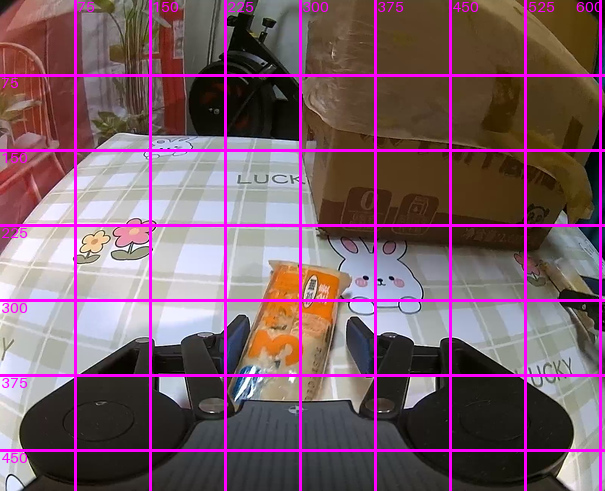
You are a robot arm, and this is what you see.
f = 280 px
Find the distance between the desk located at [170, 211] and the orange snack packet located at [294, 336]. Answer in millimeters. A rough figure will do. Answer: 184 mm
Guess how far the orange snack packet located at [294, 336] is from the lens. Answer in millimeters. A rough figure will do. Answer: 145 mm
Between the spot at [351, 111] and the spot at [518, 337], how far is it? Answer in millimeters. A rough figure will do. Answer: 235 mm
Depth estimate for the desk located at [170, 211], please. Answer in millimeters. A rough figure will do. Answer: 253 mm
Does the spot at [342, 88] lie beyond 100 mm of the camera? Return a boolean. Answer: True
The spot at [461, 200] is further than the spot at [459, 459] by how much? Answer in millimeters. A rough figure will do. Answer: 176 mm
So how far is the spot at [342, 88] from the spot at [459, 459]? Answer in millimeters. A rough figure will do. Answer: 185 mm
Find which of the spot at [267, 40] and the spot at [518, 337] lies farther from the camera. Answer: The spot at [267, 40]
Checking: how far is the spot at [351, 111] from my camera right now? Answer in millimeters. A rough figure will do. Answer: 161 mm
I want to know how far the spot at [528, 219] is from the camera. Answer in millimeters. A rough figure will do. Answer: 231 mm
